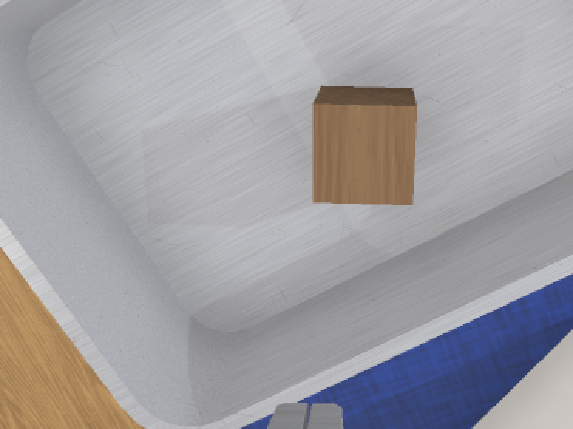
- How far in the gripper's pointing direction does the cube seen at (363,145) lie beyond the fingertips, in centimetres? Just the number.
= 18.8
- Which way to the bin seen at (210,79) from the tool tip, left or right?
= left
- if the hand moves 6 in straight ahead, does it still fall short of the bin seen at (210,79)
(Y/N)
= Y.
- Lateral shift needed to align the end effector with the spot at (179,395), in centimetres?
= left by 7.8
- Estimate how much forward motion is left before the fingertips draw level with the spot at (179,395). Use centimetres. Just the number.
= 16.9
